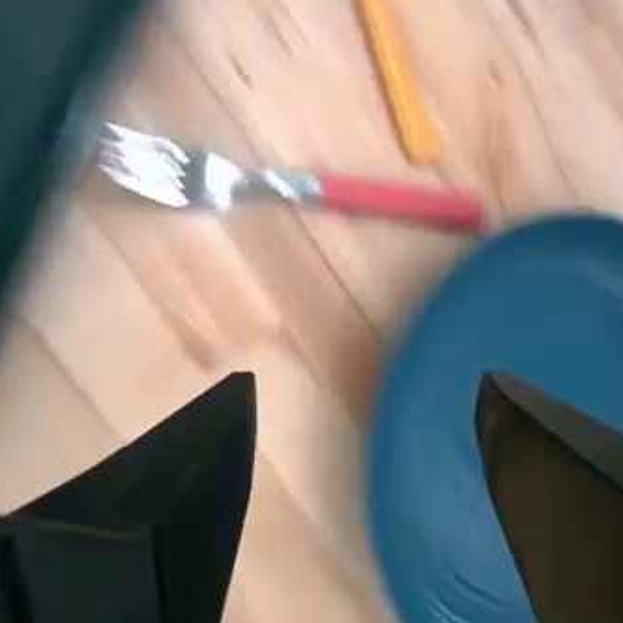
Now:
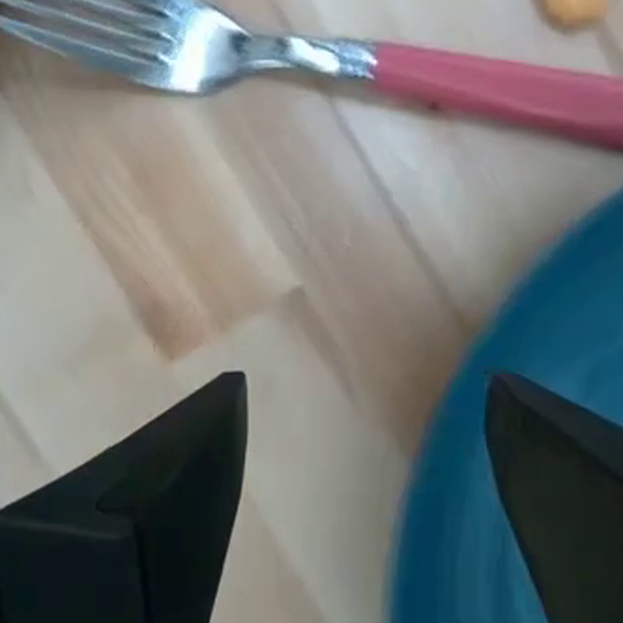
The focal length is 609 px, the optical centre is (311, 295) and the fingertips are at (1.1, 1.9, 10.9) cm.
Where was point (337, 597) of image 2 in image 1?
[318, 509]
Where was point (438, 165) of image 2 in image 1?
[358, 246]
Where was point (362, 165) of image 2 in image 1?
[315, 249]
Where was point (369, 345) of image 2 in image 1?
[328, 355]
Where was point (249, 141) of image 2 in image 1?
[249, 238]
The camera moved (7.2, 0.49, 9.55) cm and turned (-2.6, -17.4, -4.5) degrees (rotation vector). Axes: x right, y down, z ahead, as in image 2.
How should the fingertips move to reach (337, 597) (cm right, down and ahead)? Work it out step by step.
Same point in image 1: (318, 509)
Lens distortion: small
With the camera's turn undone = (318, 509) rotated by (2.6, 17.4, 4.5) degrees = (491, 495)
Shift in x = 491 - 337 = 154 px
Pixels from centre = 491 - 311 = 180 px
Depth = (focal length · move right - pixels from centre · move ahead) / shift = (609 · 7.2 - 180 · 9.55) / 154 = (4384.8 - 1719) / 154 = 2665.8 / 154 = 17.3 cm
Right of the camera = (x - centre x) · depth / focal length = (337 - 311) · 17.3 / 609 = 0.7 cm
Down from the camera = (y - centre y) · depth / focal length = (597 - 295) · 17.3 / 609 = 8.6 cm
From the fingertips = (right, down, depth) - fingertips = (0.7, 8.6, 17.3) - (1.1, 1.9, 10.9) = (-0.4, 6.7, 6.4) cm
If I closed now, would that point be between the fingertips? no
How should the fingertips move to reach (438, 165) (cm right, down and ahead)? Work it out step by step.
Same point in image 1: (358, 246)
Lens distortion: small
With the camera's turn undone = (358, 246) rotated by (2.6, 17.4, 4.5) degrees = (561, 225)
Shift in x = 561 - 438 = 123 px
Pixels from centre = 561 - 311 = 250 px
Depth = (focal length · move right - pixels from centre · move ahead) / shift = (609 · 7.2 - 250 · 9.55) / 123 = (4384.8 - 2387.5) / 123 = 1997.3 / 123 = 16.2 cm
Right of the camera = (x - centre x) · depth / focal length = (438 - 311) · 16.2 / 609 = 3.4 cm
Down from the camera = (y - centre y) · depth / focal length = (165 - 295) · 16.2 / 609 = -3.5 cm
From the fingertips = (right, down, depth) - fingertips = (3.4, -3.5, 16.2) - (1.1, 1.9, 10.9) = (2.3, -5.4, 5.3) cm
If I closed now, would that point be between the fingertips? no
